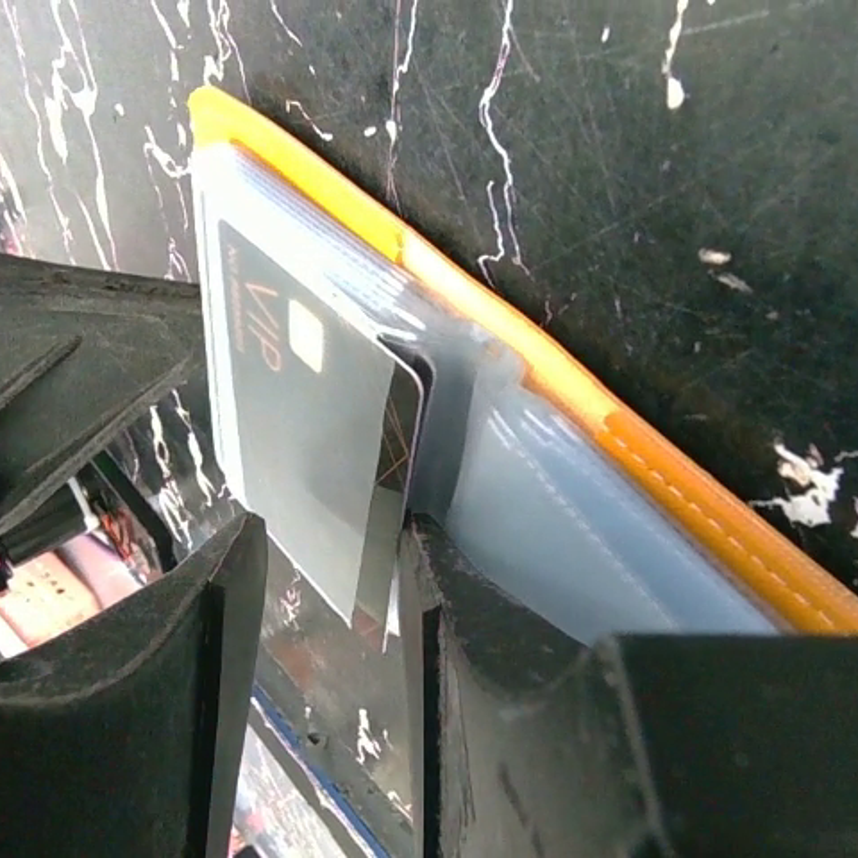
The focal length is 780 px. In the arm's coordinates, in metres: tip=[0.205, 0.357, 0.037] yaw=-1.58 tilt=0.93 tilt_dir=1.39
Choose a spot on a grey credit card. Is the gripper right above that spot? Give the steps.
Grey credit card: pixel (326, 388)
Spot straight below the gripper: (356, 511)
Error right in the image ~ -0.009 m
Error up in the image ~ 0.026 m
Image right, in the arm's axes = (cos(yaw), sin(yaw)) = (cos(-1.58), sin(-1.58)) = (-0.009, -1.000)
Image up, in the arm's axes = (-sin(yaw), cos(yaw)) = (1.000, -0.009)
Move = error right * image right + error up * image up = -0.009 * (-0.009, -1.000) + 0.026 * (1.000, -0.009) = (0.026, 0.009) m
New position = tip + move = (0.205, 0.357) + (0.026, 0.009) = (0.231, 0.366) m
Distance to move = sqrt(0.026**2 + 0.009**2) = 0.028 m
Lined up (within 0.02 m)? 0.028 >= 0.02, so no
